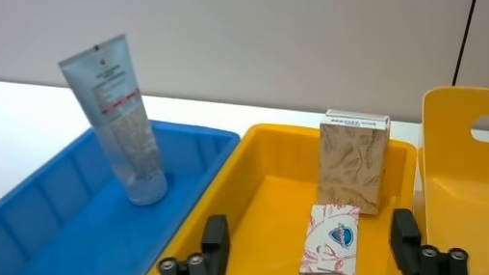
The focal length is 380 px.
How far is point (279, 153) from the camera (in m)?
0.403
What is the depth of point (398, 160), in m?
0.362
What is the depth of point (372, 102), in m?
0.503
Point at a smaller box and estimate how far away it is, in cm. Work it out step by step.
Pixel: (330, 253)
Endpoints: (302, 251), (355, 254)
Span in the image = sqrt((355 - 302)^2 + (254 - 251)^2) = 53 px
Real span: about 3.0 cm
Distance from the camera = focal length * real span / span in the image = 380 * 3.0 / 53 = 21.5 cm
